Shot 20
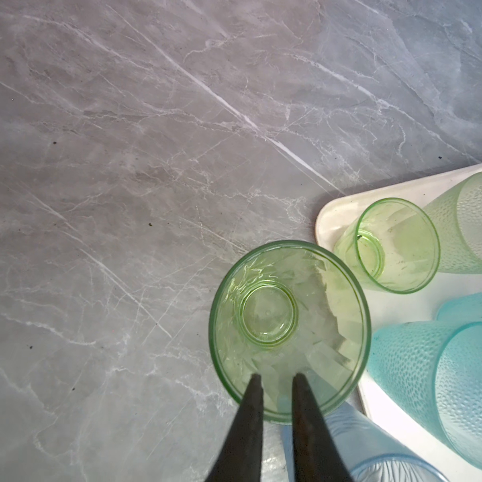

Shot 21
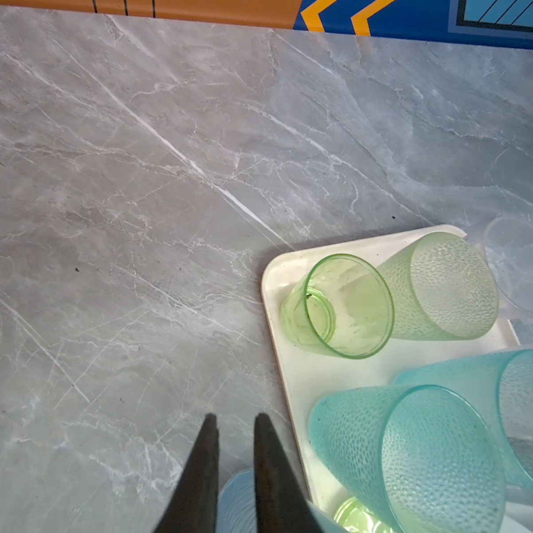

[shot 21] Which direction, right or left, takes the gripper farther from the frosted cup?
left
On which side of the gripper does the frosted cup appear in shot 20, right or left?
right
